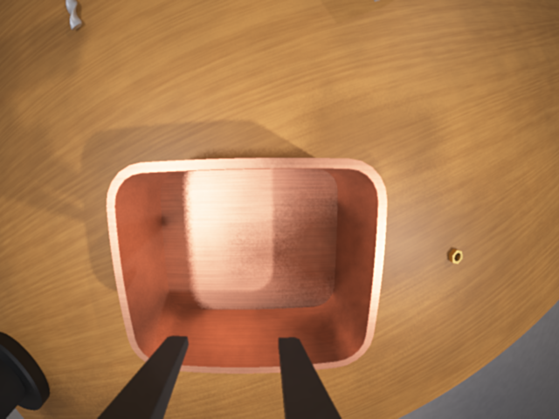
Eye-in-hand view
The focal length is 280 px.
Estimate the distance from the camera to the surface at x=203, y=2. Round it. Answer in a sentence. The photo places the surface at x=203, y=2 at a depth of 15 cm.
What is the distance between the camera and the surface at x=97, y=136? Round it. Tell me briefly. The surface at x=97, y=136 sits 15 cm from the camera.
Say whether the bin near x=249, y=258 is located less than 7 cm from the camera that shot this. nope
